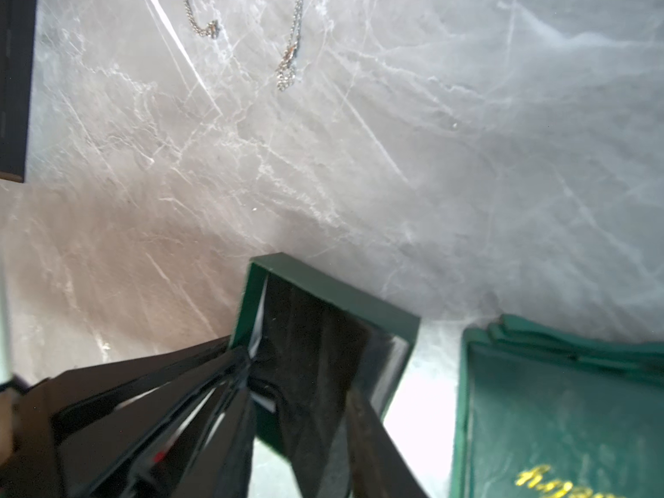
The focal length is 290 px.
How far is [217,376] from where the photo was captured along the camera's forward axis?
0.13m

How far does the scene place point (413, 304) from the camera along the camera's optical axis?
0.491 ft

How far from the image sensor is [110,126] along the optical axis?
21.8 centimetres

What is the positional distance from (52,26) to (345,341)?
0.38m

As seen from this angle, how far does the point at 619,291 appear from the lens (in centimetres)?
12.5

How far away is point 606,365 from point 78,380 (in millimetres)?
201

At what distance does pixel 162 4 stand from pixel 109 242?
17.8 centimetres

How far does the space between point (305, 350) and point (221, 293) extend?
82mm

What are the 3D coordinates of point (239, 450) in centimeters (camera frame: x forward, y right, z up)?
(7.3, -2.4, -4.8)

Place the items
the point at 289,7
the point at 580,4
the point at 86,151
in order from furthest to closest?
the point at 86,151 → the point at 289,7 → the point at 580,4

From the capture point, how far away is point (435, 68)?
0.466 feet

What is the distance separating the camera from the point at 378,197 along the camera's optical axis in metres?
0.15

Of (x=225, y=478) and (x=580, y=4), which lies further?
(x=580, y=4)

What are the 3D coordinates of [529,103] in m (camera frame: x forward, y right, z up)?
(0.132, 0.083, 0.058)

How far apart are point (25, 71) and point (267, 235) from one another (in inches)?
12.49

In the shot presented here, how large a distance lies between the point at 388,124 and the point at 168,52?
6.80 inches

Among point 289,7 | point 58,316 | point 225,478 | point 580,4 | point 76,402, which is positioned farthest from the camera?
point 58,316

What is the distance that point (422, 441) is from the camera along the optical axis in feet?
0.50

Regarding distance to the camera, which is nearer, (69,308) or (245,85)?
(245,85)

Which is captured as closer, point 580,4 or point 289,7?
point 580,4

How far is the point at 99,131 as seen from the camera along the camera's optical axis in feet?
0.73

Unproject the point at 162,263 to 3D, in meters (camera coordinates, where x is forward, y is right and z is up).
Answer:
(0.204, -0.128, -0.010)

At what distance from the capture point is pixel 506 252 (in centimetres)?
13.7
